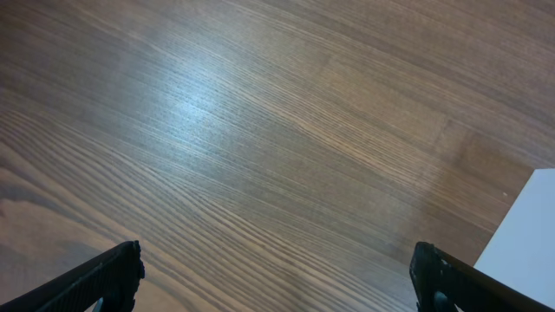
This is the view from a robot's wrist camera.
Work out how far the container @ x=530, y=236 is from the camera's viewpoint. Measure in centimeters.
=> 32.9 cm
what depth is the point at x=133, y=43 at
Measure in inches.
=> 13.6 in
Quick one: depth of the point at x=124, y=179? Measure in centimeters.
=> 32.8 cm
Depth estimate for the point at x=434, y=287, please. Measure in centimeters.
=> 8.2 cm
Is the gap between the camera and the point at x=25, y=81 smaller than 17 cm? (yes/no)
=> no
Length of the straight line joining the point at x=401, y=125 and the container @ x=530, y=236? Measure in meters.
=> 0.198 m
